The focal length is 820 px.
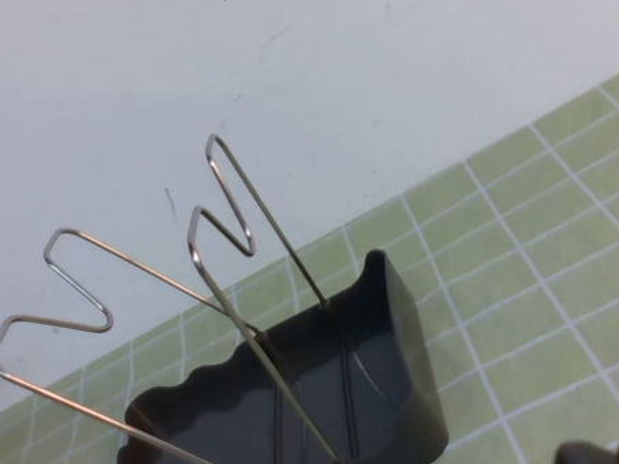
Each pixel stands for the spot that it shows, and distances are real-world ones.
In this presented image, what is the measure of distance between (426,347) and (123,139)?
257 mm

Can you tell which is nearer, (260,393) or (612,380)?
(612,380)

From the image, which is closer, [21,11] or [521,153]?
[21,11]

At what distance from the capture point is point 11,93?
54.7cm

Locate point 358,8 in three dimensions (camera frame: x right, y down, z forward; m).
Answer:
(0.032, -0.145, 0.550)

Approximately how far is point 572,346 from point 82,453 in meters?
0.342

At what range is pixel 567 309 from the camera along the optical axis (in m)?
0.449

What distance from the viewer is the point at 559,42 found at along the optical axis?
58.6 cm

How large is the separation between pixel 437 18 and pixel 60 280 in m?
0.337

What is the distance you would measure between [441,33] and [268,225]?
0.185 metres

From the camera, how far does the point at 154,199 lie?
0.606 meters

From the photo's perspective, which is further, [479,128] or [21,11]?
[479,128]

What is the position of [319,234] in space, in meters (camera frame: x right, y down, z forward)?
(0.007, 0.002, 0.641)

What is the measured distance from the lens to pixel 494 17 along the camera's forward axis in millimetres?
567

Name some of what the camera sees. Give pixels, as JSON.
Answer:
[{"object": "rack", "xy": [393, 412]}]

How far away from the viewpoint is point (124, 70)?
55.0 centimetres

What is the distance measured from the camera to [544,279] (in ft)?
1.563

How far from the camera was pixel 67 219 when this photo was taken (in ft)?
1.984
